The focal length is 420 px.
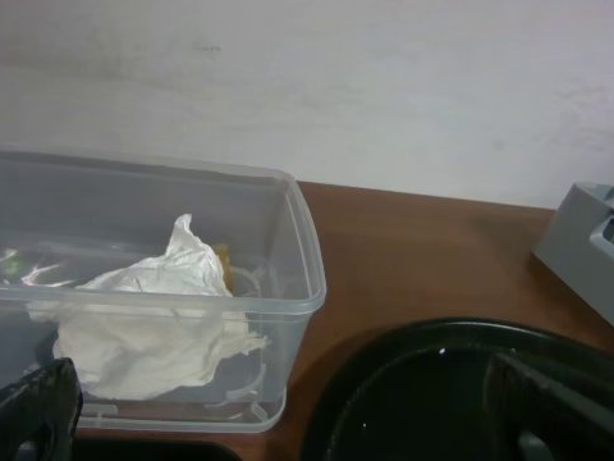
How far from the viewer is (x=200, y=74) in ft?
1.753

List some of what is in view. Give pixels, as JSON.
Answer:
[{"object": "tub", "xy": [297, 277]}]

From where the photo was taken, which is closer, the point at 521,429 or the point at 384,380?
the point at 521,429

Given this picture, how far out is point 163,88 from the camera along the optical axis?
21.13 inches

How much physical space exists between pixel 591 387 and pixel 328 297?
0.233 m

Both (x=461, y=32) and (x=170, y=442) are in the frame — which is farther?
(x=461, y=32)

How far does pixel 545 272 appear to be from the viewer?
530 mm

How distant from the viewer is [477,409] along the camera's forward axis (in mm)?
316

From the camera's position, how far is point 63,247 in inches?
15.05

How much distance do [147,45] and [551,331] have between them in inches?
22.05

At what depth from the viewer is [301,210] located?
32.2cm

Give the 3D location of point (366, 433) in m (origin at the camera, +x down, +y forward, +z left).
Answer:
(0.136, 0.279, -0.040)

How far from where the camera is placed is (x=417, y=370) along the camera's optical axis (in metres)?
0.338

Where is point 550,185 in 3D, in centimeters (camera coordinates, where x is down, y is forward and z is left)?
(-7.5, 70.8, -40.4)

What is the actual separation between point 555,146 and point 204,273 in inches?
23.87

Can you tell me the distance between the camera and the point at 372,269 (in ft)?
1.515

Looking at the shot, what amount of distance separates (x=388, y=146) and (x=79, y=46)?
0.435 m

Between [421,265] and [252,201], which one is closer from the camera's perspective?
[252,201]
